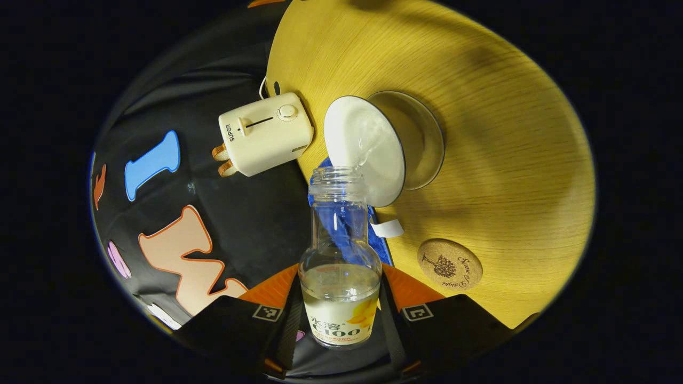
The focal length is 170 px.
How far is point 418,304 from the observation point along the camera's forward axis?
2.55 inches

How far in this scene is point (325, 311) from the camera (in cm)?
8.9

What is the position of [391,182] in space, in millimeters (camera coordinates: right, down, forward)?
(33, -10, 108)

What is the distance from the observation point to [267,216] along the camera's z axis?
0.442 meters

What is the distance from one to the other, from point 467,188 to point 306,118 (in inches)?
11.16

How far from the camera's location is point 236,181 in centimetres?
41.0

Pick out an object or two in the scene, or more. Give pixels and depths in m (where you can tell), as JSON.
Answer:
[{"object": "cork coaster", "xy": [450, 264], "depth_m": 0.168}, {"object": "clear water bottle", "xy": [340, 298]}, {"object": "glass saucer", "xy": [427, 144]}, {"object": "open white teacup", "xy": [365, 152]}]

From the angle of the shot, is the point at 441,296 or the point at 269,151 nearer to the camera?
the point at 441,296

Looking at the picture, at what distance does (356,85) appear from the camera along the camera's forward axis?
156 millimetres

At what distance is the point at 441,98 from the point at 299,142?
0.257m

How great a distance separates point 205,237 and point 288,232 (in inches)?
9.89

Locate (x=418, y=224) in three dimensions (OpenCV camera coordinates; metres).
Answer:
(0.098, 0.043, 0.199)

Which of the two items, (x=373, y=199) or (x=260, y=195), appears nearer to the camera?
(x=373, y=199)

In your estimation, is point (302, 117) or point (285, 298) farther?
point (302, 117)

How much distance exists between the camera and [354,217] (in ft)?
0.325

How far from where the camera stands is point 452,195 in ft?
0.448

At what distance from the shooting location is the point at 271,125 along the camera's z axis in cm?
25.6

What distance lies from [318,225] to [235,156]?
238mm
